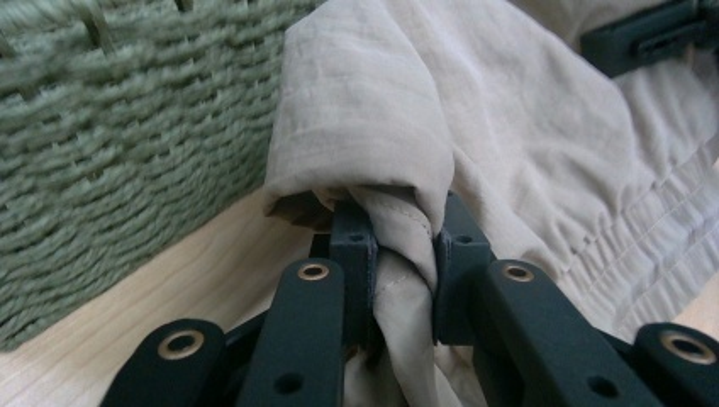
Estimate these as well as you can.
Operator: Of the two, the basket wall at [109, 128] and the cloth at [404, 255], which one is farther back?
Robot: The basket wall is the more distant one.
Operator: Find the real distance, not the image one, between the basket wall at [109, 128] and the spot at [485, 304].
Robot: Roughly 12.2 centimetres.
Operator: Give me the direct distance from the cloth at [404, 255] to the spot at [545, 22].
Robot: Estimated: 15.8 centimetres.
